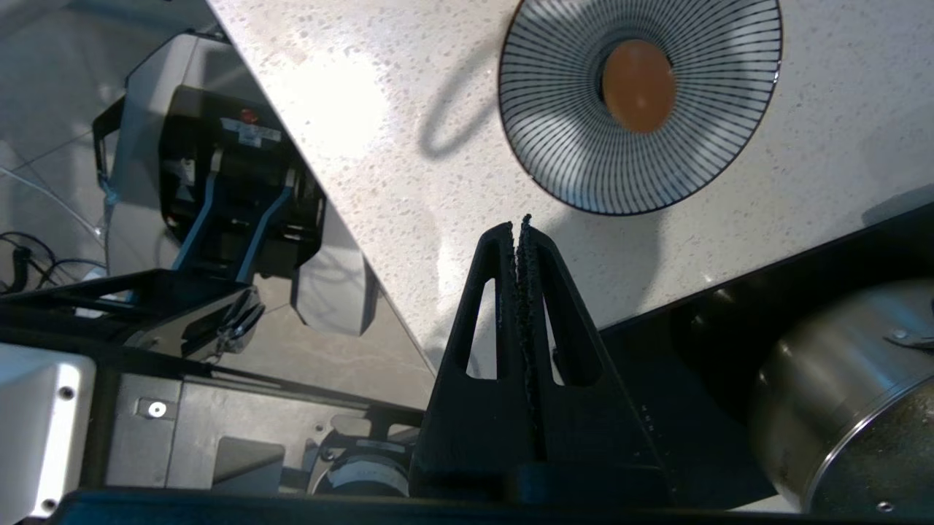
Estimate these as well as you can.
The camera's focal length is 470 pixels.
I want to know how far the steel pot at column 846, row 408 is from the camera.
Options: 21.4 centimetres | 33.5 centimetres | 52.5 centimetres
33.5 centimetres
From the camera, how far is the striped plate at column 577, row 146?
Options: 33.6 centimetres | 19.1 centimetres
33.6 centimetres
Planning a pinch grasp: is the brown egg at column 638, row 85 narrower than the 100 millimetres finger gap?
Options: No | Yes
Yes
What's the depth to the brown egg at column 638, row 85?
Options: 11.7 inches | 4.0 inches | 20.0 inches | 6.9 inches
11.7 inches
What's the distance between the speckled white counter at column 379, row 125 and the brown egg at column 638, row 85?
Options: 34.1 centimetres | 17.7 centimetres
17.7 centimetres
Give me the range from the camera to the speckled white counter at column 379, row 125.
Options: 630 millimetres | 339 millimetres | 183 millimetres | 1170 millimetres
339 millimetres
